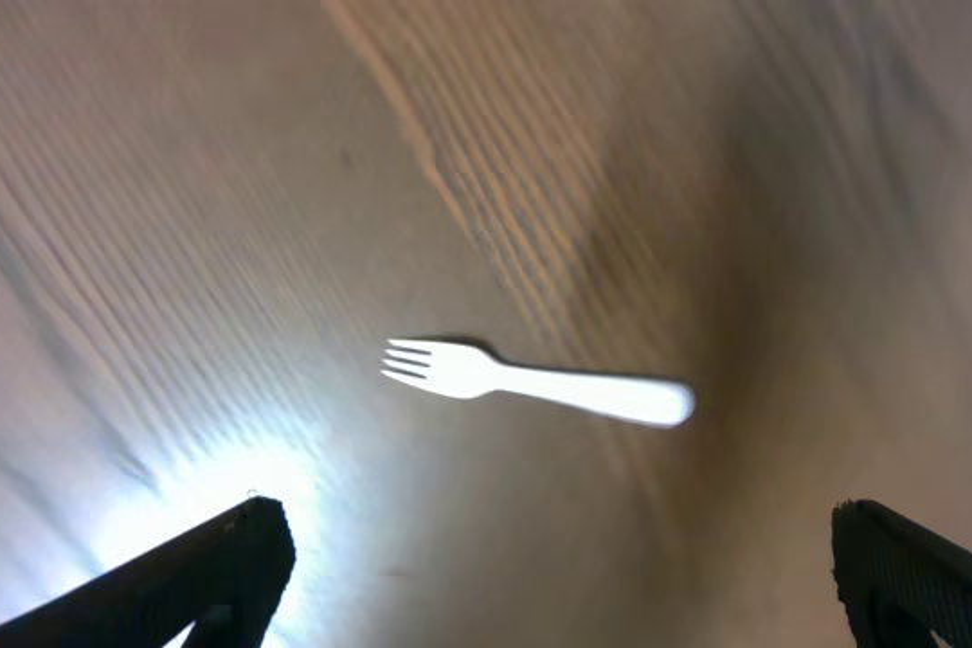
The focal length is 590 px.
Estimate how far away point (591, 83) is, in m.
0.315
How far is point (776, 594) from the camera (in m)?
0.329
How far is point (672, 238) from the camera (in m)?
0.321
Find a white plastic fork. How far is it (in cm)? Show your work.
Location: (452, 369)
Endpoints: (384, 358), (691, 410)
Apparent size = √((691 - 384)² + (410 - 358)²) = 311 px
Actual size ≈ 16.5 cm
Distance = focal length · actual size / apparent size = 590 · 16.5 / 311 = 31.3 cm
